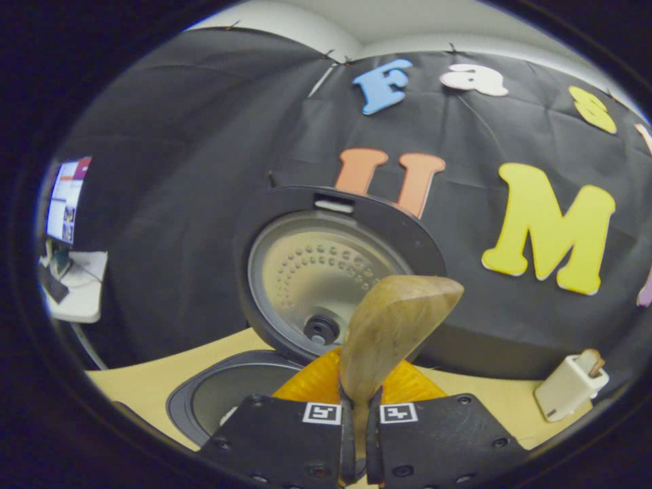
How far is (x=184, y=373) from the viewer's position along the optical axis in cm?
24.3

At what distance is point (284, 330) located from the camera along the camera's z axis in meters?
0.25

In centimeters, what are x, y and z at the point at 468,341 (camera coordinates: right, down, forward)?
(34.7, 26.6, 41.9)

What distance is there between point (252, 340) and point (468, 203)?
0.58 m

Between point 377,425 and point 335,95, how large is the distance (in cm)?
89.5

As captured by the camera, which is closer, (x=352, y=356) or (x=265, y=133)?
(x=352, y=356)

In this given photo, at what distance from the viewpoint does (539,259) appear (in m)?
0.34

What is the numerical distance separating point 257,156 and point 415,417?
69.7 cm

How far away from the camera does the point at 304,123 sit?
0.66 metres

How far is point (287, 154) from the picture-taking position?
2.173 ft

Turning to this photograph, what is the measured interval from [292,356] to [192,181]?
66.9 cm

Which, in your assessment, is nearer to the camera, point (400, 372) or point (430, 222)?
point (400, 372)

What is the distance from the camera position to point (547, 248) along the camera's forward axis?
32.5 centimetres

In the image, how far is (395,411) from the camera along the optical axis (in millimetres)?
59

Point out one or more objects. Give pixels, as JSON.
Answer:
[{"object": "raised round lid", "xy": [331, 272]}]

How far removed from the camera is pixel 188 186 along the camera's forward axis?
614 mm

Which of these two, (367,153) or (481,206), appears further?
(367,153)

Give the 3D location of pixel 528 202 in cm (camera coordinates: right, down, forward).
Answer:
(46.1, -13.1, 35.6)
